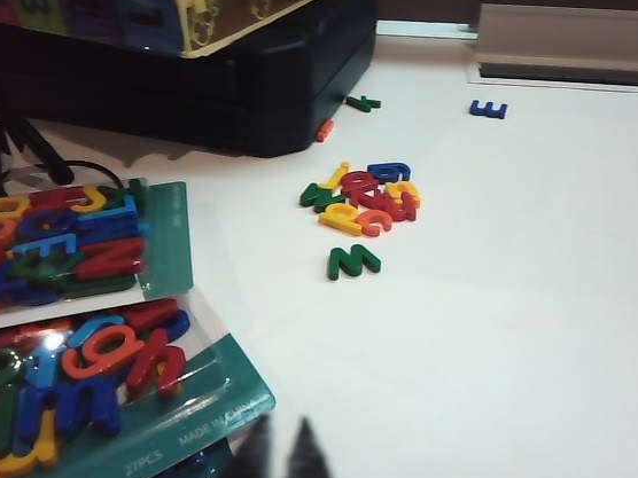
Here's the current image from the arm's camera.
In this picture, how far from the camera is the single blue letter at (487, 109)?

About 48.1 cm

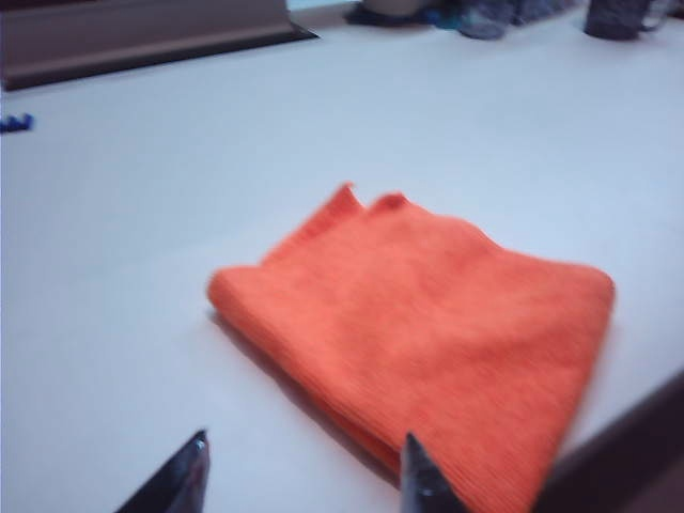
In this picture, how far from the camera is the cloth at (428, 332)?

About 23.6 cm

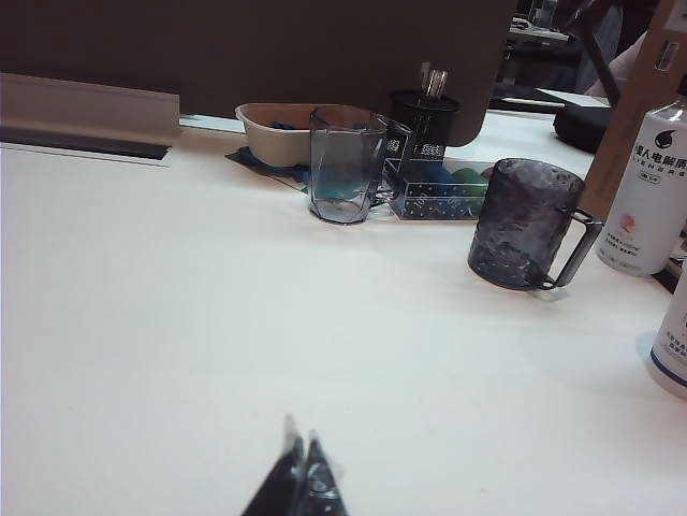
In this picture, how far from the camera is the bowl at (274, 131)?

About 53.1 cm

